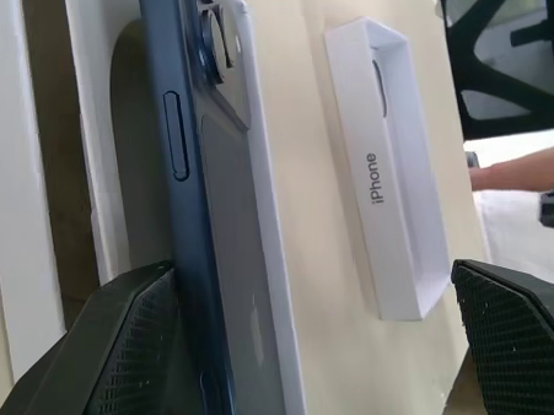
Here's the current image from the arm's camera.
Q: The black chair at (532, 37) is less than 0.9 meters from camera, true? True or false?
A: False.
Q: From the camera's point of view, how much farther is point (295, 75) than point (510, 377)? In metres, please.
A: 0.165 meters.
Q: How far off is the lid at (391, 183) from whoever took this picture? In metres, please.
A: 0.292 meters.
